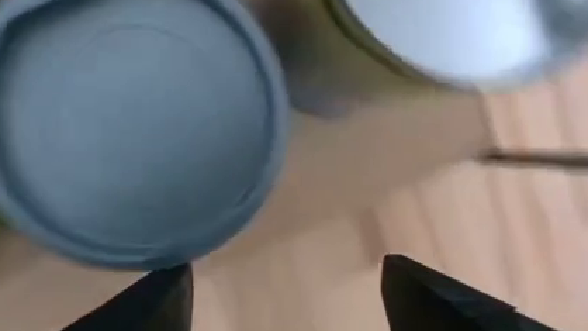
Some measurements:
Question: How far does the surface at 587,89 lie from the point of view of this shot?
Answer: ~26.5 centimetres

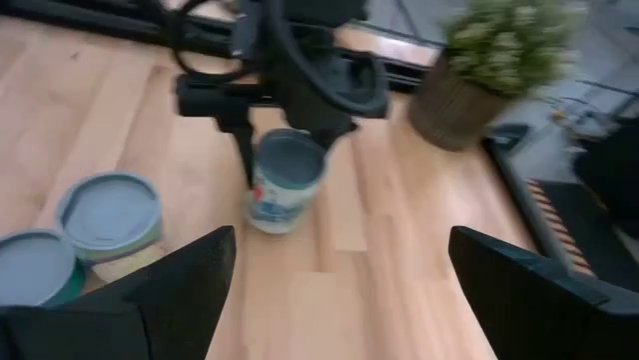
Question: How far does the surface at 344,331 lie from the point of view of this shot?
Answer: ~30.5 centimetres

